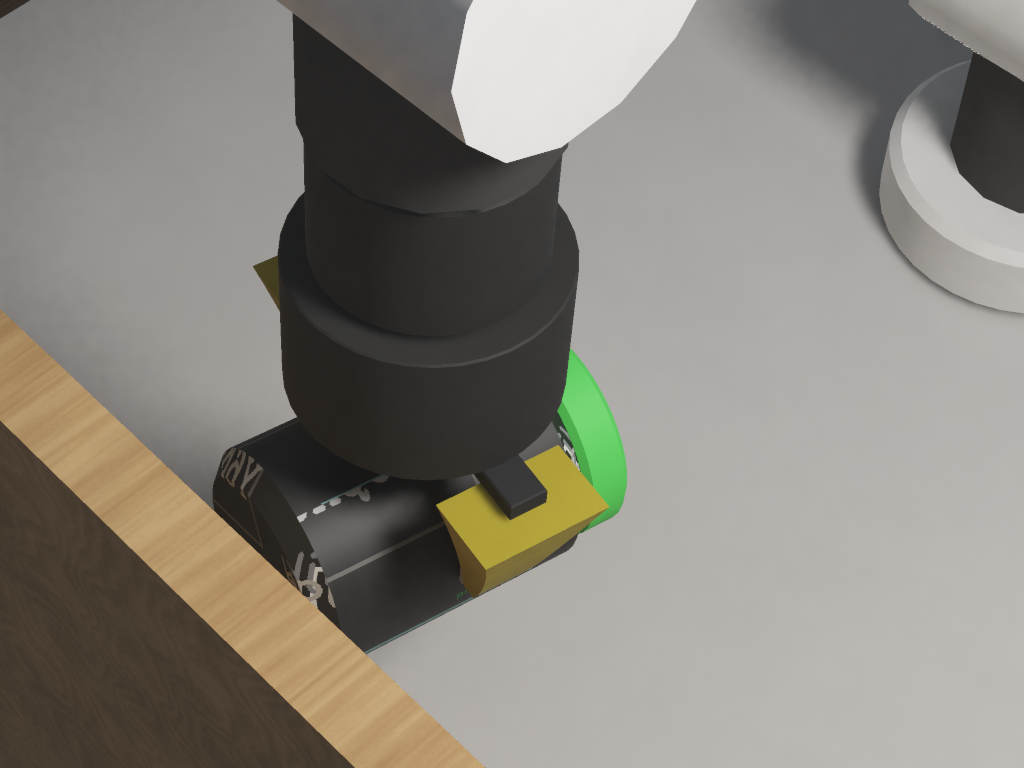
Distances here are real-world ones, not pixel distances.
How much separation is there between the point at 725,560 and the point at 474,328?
286 millimetres

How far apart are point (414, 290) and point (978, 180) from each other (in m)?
0.391

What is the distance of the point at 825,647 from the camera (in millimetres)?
798

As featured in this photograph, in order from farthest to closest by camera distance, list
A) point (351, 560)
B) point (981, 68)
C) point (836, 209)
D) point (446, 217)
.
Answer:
point (836, 209), point (981, 68), point (351, 560), point (446, 217)

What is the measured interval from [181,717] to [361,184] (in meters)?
0.148

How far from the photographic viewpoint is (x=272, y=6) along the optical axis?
979 mm

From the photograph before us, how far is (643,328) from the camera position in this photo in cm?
87.9

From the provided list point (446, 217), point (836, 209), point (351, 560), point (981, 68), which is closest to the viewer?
point (446, 217)

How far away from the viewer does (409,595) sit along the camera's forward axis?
0.624 m

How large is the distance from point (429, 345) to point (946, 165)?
0.385 metres

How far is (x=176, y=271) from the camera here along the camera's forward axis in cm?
89.3

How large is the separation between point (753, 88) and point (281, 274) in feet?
1.401

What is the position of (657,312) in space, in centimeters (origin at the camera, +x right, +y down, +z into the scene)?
(5.7, -2.8, 88.4)

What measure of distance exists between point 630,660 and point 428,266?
292mm

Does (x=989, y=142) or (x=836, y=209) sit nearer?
(x=989, y=142)

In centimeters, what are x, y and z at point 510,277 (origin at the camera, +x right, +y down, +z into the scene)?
(0.0, -2.6, 55.0)

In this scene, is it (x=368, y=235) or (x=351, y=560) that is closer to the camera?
(x=368, y=235)

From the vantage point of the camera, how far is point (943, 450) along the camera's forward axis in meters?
0.847

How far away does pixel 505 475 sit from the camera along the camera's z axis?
0.592m

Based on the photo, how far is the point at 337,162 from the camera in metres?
0.520

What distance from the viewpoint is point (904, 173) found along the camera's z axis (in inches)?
34.75

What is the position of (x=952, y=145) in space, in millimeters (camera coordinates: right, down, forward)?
(172, -93, 887)
